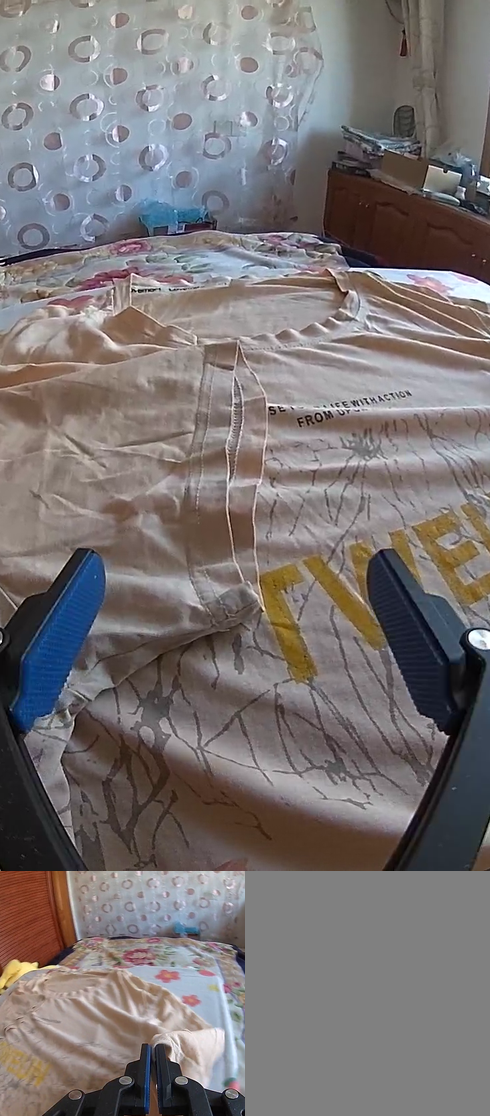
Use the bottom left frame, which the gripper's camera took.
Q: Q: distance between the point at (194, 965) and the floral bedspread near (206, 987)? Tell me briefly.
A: Approximately 69.8 cm.
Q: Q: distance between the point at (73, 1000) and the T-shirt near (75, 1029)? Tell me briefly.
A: Approximately 8.6 cm.
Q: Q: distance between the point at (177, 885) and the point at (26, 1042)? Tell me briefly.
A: Approximately 201.2 cm.
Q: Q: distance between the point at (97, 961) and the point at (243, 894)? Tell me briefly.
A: Approximately 180.2 cm.
